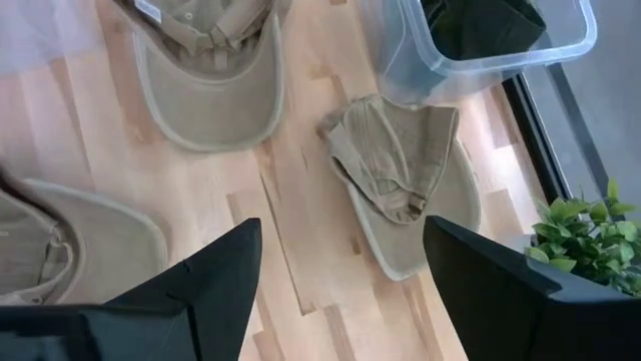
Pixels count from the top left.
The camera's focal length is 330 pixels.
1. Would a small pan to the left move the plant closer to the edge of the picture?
yes
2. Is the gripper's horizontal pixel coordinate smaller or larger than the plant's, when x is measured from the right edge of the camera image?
larger
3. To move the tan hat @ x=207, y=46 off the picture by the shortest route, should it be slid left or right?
left
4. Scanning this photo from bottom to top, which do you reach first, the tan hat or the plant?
the plant
